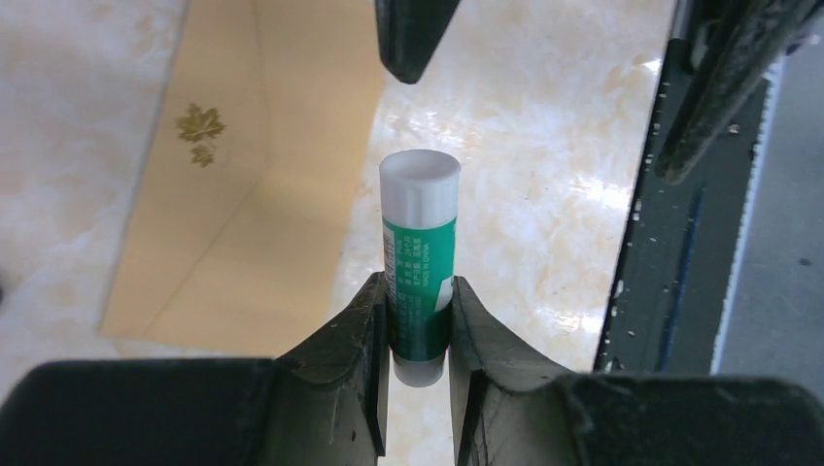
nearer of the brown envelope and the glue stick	The glue stick
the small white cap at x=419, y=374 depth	5 inches
